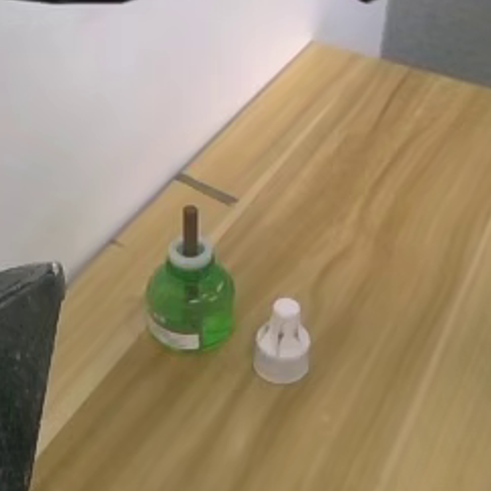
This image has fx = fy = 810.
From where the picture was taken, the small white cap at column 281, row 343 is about 38.9 cm away.
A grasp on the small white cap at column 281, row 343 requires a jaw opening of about 2.7 cm.
